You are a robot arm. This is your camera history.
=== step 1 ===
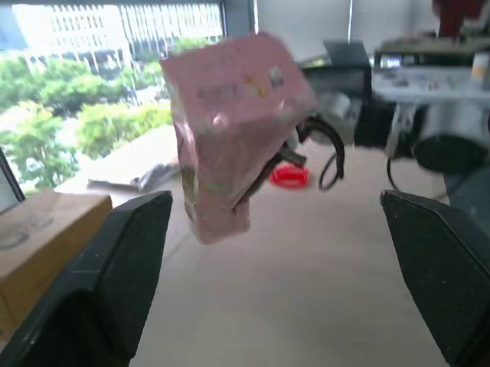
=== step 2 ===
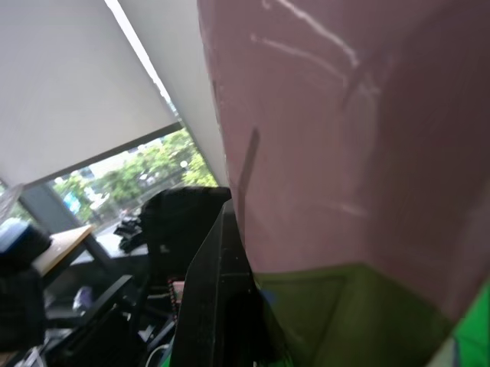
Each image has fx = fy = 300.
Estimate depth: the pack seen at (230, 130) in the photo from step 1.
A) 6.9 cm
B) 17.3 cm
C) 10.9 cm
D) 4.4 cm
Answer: B
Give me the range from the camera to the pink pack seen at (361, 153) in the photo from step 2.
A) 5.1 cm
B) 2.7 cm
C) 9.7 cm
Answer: A
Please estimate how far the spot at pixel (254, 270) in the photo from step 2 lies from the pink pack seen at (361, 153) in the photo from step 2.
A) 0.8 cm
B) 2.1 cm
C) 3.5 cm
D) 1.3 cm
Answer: C
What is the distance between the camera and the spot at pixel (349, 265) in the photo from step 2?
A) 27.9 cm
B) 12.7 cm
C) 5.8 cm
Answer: C
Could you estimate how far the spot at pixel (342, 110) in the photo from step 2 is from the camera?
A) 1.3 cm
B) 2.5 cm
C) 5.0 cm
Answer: C
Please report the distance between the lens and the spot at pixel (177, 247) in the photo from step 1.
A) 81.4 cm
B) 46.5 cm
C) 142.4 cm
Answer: B
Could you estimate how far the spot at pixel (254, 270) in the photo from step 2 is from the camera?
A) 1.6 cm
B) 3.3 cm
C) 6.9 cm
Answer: C
